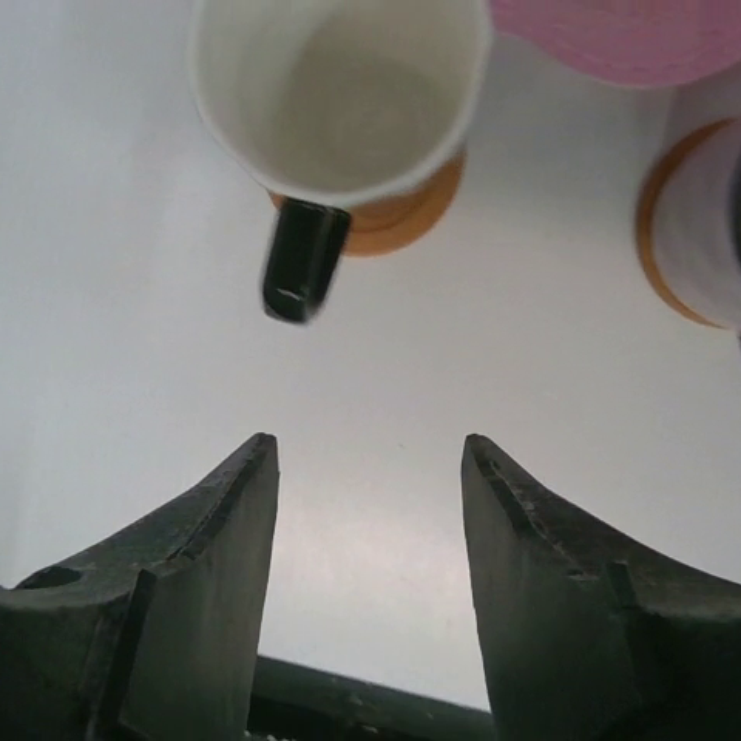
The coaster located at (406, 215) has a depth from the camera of 29.3 cm.
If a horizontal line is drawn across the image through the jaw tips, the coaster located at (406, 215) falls above it.
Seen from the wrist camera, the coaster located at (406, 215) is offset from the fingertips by 1.5 cm to the right.
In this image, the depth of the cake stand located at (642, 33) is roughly 27.3 cm.
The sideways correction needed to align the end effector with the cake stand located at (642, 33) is 11.2 cm to the right.
